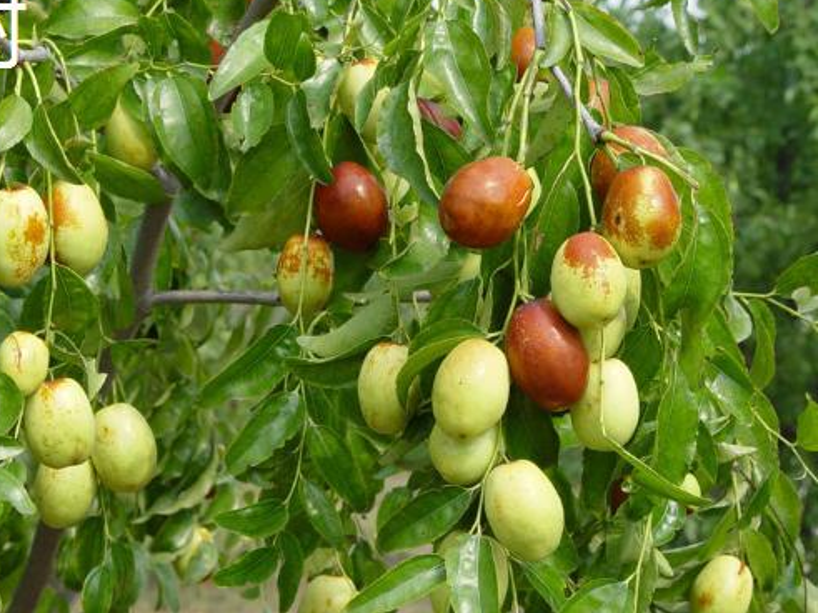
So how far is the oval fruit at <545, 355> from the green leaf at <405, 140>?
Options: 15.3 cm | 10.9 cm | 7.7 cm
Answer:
10.9 cm
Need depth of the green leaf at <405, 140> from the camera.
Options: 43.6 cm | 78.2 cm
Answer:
78.2 cm
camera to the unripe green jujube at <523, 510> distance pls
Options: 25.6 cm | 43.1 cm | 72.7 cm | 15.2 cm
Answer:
72.7 cm
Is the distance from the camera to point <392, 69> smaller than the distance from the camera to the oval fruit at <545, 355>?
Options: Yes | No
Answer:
No
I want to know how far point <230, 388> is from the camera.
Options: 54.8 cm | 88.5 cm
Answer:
88.5 cm
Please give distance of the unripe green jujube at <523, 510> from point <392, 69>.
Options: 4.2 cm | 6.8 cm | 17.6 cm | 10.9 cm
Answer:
17.6 cm
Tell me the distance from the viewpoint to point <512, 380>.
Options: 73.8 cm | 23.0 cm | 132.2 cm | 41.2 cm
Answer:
73.8 cm
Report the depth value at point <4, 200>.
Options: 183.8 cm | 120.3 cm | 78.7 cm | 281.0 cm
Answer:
78.7 cm
